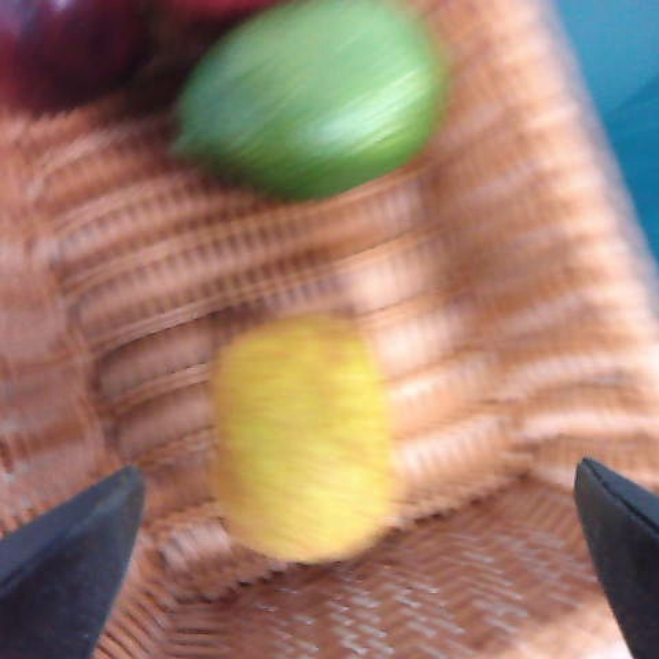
Which vertical direction in the frame gets the green fruit at (312, 96) over to the golden fruit at (304, 440)? -> Down
fingertips to the right of the dark purple fruit at (37, 47)? -> Yes
Along the horizontal axis, is the end effector right of the golden fruit at (304, 440)? -> Yes
The golden fruit at (304, 440) doesn't move. Which direction in the frame, up or down, does the dark purple fruit at (37, 47) have to travel to reach it? -> Down
If the robot picked up the dark purple fruit at (37, 47), which horizontal direction would it need to carry it to reach the green fruit at (312, 96)? -> Right
